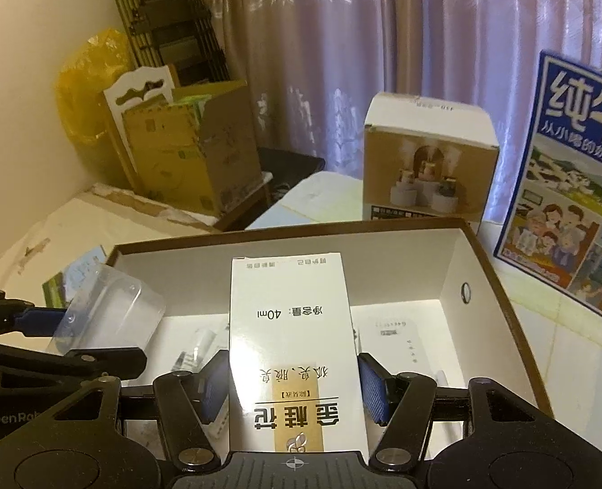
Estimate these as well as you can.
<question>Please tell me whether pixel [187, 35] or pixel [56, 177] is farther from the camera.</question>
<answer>Pixel [187, 35] lies farther out.</answer>
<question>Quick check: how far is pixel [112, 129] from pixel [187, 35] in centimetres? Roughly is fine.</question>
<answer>Close to 72 cm.</answer>
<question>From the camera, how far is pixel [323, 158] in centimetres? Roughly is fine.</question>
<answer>Close to 164 cm.</answer>
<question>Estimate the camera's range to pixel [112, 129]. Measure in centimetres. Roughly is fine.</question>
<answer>Looks like 107 cm.</answer>
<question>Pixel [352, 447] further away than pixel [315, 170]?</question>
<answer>No</answer>
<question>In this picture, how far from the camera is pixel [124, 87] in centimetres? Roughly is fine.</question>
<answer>106 cm, roughly.</answer>
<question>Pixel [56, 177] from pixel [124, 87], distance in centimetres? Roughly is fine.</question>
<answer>Just about 53 cm.</answer>
